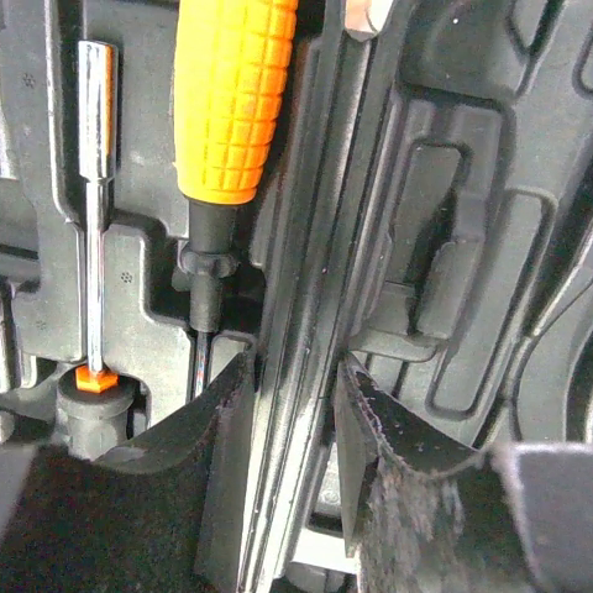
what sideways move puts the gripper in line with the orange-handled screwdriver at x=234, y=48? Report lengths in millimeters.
I'd say 13 mm left.
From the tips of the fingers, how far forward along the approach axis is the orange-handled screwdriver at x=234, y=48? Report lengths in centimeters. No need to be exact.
I'd say 3 cm.
